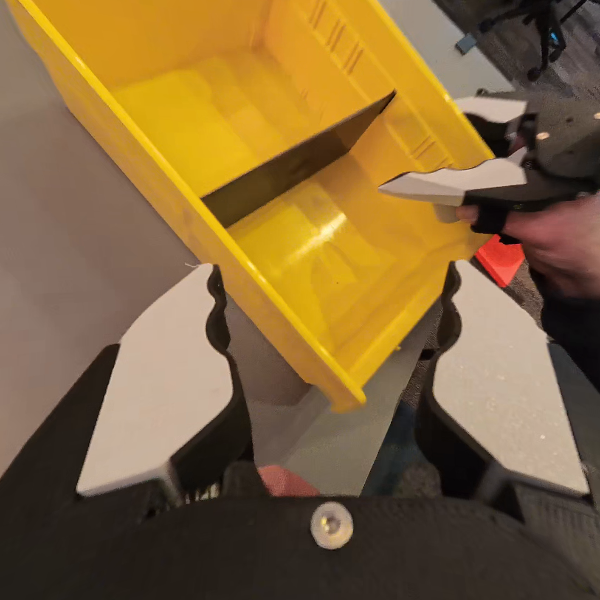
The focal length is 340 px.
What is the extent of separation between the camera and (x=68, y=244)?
0.238 m

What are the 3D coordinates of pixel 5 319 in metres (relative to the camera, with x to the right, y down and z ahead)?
(-0.169, 0.011, 0.219)

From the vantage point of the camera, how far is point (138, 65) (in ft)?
0.862

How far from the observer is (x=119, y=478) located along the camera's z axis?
0.208 feet

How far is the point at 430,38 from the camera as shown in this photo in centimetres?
42.3

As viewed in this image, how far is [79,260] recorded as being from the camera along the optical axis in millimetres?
238

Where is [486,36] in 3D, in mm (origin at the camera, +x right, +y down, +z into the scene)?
(1067, -1491, 1783)

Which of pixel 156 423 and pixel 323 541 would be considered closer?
pixel 323 541

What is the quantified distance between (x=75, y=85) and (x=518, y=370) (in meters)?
0.238

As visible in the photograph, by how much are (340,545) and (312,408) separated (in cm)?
22.0

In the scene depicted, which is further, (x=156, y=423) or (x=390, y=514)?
(x=156, y=423)

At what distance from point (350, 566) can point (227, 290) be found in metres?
0.214

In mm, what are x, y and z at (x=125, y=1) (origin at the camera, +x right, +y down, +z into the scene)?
(-107, -186, 219)

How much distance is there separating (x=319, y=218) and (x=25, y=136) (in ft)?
0.693

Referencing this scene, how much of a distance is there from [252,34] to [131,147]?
213 millimetres

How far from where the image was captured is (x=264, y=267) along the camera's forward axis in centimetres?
27.7

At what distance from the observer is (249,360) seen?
0.843 feet

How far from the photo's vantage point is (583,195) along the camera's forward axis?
0.207 meters

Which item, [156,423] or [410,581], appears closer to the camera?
[410,581]

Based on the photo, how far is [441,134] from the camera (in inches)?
10.29

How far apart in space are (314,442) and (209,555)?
223mm
